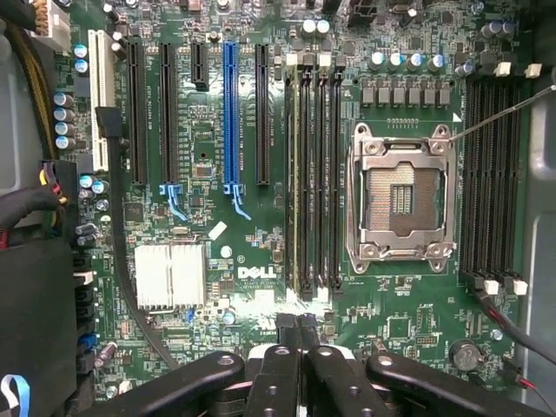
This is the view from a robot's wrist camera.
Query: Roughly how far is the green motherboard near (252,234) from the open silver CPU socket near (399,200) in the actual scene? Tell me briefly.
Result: Just about 10.4 centimeters.
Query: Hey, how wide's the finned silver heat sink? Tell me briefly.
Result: About 4.5 centimeters across.
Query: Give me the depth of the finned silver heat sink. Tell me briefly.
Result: Roughly 22.6 centimeters from the viewpoint.
